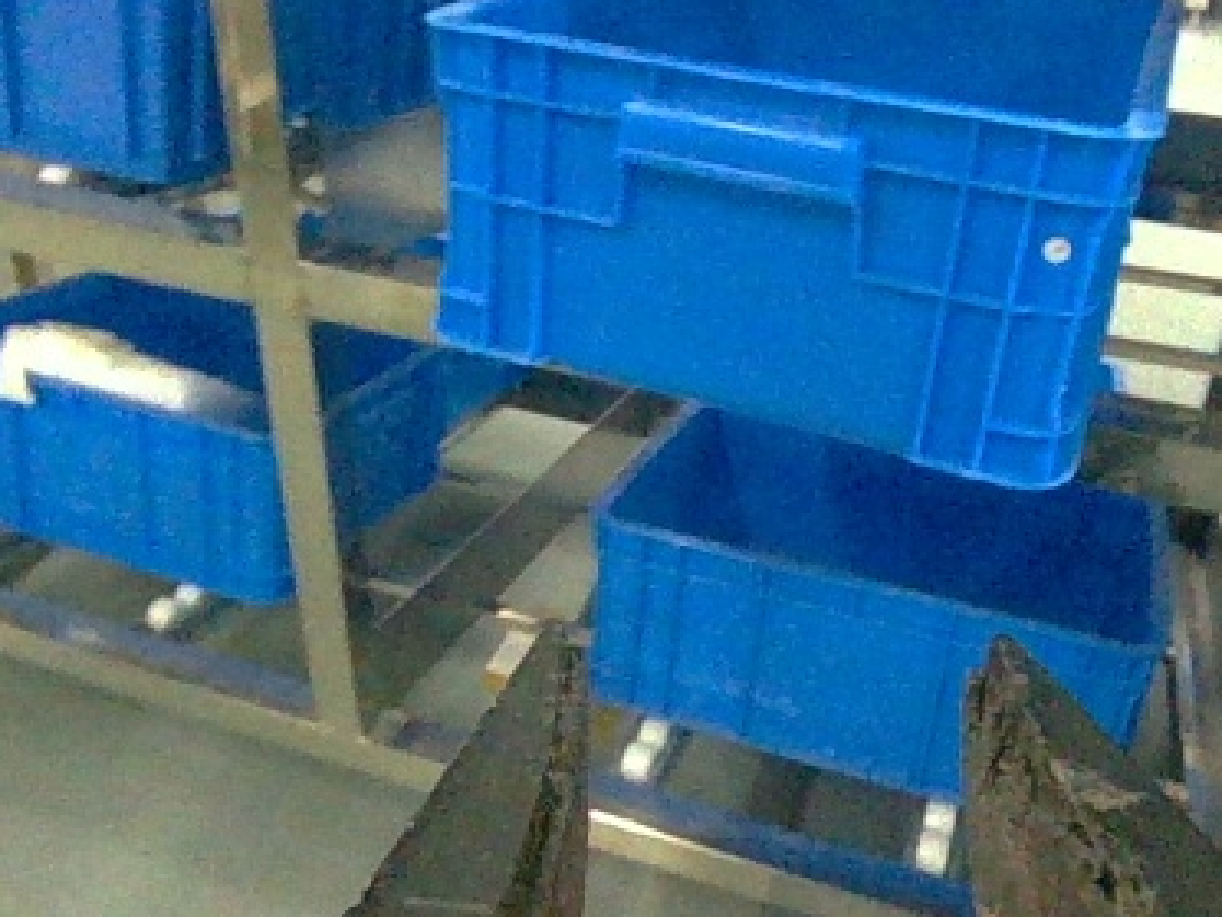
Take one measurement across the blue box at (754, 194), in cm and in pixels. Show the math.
Physical size ≈ 30.3 cm
Endpoints: (447, 156), (1125, 242)
Size in the image = √((1125 − 447)² + (242 − 156)²) = 683 px
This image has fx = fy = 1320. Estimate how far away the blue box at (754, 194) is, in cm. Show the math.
Depth = focal length × physical size ÷ size in the image = 1320 × 30.3 ÷ 683 = 58.6 cm
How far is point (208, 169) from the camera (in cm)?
92.5
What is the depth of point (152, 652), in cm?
108.6
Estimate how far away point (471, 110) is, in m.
0.602
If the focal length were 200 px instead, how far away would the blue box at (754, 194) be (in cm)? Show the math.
Depth = focal length × physical size ÷ size in the image = 200 × 30.3 ÷ 683 = 8.9 cm
